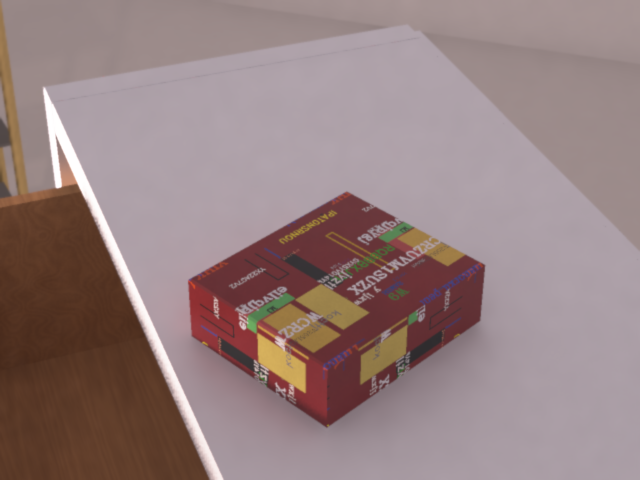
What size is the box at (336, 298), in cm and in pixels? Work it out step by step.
Real size ≈ 8.9 cm
Endpoints: (238, 367), (427, 235)
Size in pixels = sqrt((427 - 238)^2 + (367 - 235)^2) = 231 px
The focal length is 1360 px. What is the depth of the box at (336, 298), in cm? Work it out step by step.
Distance from the camera = focal length * real size / size in pixels = 1360 * 8.9 / 231 = 52.4 cm
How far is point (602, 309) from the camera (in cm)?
53.0
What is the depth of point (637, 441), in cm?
46.9
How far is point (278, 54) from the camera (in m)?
0.70
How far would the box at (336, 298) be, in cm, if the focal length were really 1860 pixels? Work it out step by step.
Distance from the camera = focal length * real size / size in pixels = 1860 * 8.9 / 231 = 71.7 cm
